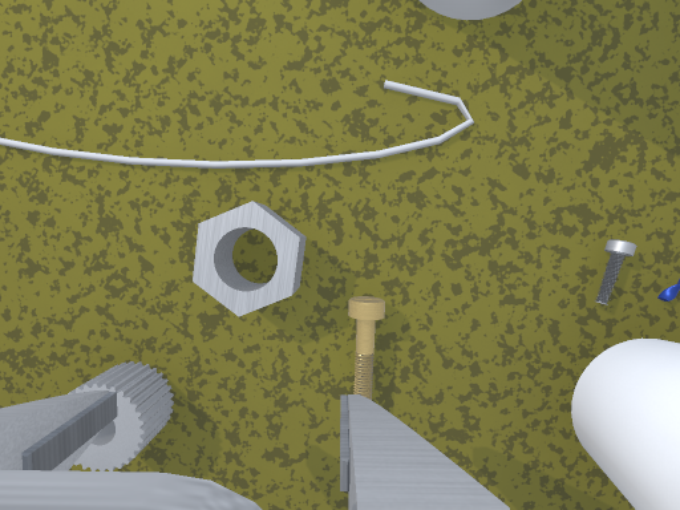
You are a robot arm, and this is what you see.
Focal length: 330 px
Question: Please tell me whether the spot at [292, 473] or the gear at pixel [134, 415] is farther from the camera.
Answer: the spot at [292, 473]

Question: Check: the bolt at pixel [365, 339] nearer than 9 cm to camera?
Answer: no

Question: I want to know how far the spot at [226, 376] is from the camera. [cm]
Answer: around 14.9 cm

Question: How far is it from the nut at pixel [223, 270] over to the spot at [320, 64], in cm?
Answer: around 9.5 cm

